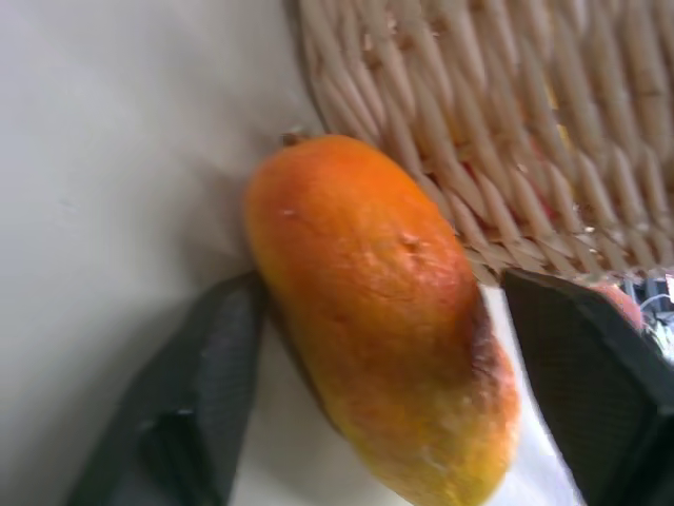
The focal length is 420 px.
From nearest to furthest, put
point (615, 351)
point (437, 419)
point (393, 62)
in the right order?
1. point (615, 351)
2. point (437, 419)
3. point (393, 62)

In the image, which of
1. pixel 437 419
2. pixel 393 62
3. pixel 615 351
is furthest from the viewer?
pixel 393 62

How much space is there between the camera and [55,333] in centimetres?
6.9

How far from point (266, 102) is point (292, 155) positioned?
3.0cm

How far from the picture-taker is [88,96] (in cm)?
7.7

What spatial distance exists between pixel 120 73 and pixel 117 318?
0.159 ft

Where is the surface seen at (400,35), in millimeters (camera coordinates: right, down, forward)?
(16, -55, 103)

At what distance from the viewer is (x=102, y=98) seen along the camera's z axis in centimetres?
7.9

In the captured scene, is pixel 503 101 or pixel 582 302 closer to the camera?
pixel 582 302

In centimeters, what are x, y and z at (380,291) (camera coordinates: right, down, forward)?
(0.8, 0.7, 8.0)

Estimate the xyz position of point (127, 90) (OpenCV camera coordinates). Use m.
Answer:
(-0.042, -0.033, 0.082)

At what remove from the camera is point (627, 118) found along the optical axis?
95mm

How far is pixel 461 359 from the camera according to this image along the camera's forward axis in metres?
0.085

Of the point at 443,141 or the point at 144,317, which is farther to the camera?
the point at 443,141

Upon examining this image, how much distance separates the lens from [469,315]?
0.086m

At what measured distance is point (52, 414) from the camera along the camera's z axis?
0.068 m

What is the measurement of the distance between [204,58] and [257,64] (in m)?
0.016

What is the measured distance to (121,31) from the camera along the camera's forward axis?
0.275 ft

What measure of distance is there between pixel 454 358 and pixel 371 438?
0.024m

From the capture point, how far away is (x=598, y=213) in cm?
11.5

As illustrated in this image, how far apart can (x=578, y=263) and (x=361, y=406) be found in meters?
0.092

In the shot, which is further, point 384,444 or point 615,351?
point 384,444

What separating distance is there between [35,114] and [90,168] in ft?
0.038
